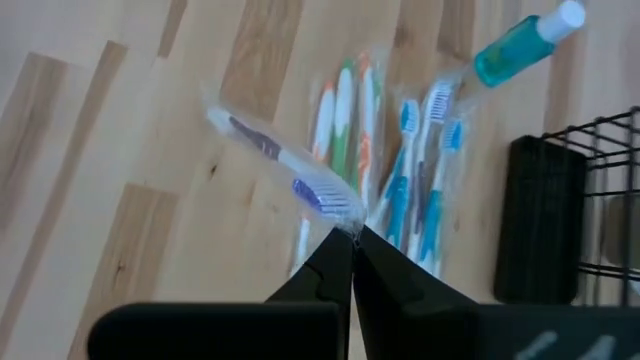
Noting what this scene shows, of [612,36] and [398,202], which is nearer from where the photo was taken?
[398,202]

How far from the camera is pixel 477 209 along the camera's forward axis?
0.298 m

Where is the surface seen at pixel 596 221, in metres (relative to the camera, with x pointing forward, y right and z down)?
(0.326, 0.279, 0.041)

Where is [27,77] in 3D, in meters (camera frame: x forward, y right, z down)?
(0.227, -0.206, -0.073)

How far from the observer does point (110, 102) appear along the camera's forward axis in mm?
237

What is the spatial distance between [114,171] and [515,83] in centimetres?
37.0

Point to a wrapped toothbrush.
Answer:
[285, 164]

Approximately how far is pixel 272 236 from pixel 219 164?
0.069m

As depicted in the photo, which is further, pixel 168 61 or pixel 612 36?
pixel 612 36

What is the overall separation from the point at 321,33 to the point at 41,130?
22.5cm

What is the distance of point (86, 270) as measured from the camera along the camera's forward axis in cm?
22.1

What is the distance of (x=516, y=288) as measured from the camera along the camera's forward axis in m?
0.278

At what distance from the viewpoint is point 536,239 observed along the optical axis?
0.948ft

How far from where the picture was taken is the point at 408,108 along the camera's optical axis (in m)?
0.265

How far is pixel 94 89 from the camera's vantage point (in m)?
0.236

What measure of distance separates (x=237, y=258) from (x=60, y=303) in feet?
0.385

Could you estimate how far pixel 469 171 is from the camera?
301 millimetres

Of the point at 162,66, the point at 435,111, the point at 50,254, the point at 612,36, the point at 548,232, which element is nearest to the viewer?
the point at 50,254
